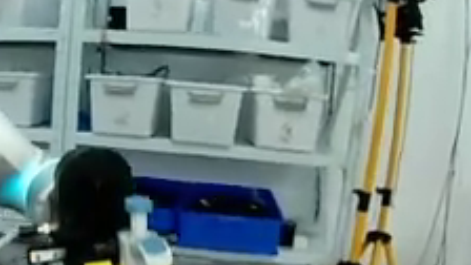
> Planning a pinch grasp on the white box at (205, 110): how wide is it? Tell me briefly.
Roughly 25 centimeters.
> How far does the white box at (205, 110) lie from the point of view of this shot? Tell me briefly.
Somewhere near 163 centimeters.
